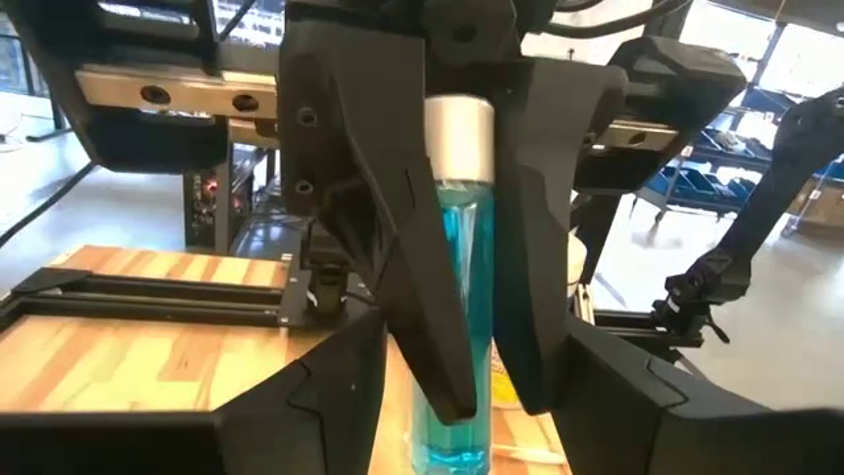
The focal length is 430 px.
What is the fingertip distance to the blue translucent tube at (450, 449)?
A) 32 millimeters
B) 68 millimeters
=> A
